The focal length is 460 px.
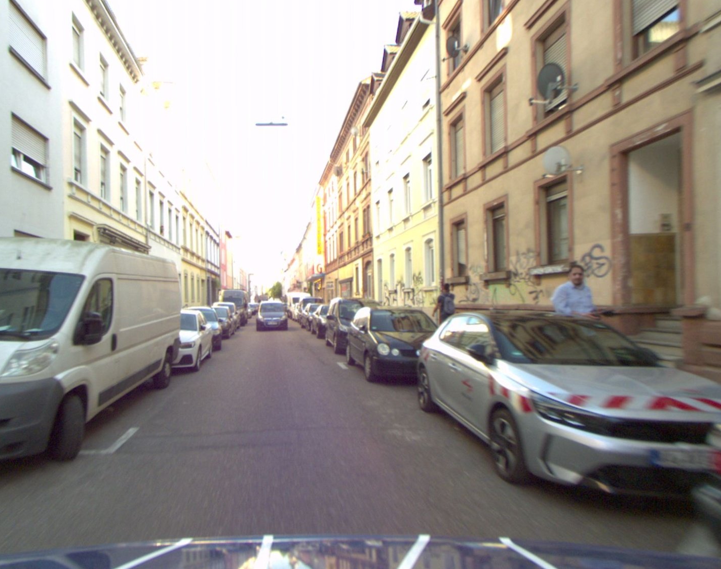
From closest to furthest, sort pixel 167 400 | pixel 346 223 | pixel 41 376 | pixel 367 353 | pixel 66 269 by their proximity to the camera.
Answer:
1. pixel 41 376
2. pixel 66 269
3. pixel 167 400
4. pixel 367 353
5. pixel 346 223

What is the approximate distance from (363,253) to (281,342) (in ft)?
45.4

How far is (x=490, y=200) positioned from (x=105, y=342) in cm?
1126

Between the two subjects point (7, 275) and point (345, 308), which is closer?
point (7, 275)

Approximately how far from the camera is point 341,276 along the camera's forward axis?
40.5 metres

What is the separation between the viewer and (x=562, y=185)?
35.4 feet

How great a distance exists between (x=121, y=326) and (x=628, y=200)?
28.1 feet

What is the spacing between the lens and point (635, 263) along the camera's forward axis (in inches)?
357

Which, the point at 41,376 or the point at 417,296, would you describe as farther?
the point at 417,296

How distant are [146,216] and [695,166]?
757 inches

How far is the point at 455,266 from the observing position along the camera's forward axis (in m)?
16.3

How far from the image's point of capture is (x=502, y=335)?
5.13 meters

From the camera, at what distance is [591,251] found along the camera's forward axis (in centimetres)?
983

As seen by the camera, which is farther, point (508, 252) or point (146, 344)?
point (508, 252)

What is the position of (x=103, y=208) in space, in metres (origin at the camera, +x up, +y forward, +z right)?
(2.64, 14.64, -8.95)

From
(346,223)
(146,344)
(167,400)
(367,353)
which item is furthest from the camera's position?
(346,223)

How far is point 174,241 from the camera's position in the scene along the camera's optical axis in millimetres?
26213

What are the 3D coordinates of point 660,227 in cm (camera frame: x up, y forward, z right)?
(96, 922, 497)

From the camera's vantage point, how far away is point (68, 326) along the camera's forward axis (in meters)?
4.26

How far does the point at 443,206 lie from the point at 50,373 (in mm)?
14787

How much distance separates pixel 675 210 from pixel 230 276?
55903 millimetres

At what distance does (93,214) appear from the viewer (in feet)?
45.2

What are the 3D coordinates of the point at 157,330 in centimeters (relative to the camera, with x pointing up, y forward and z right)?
(-78, 734, -350)
